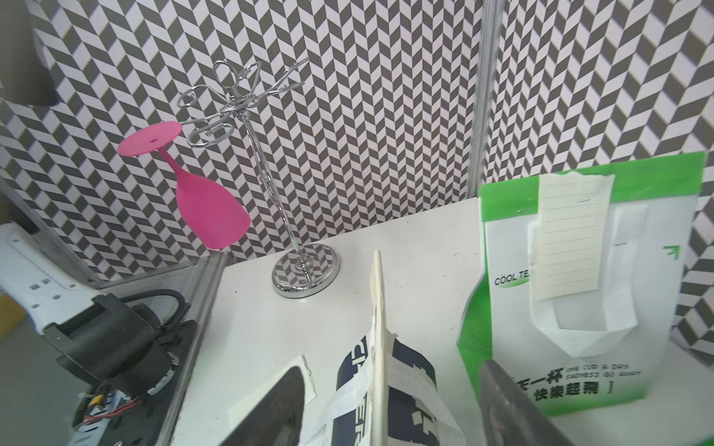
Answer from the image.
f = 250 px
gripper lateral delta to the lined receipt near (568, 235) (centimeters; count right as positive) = 16.9
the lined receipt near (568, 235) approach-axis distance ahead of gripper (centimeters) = 13.8
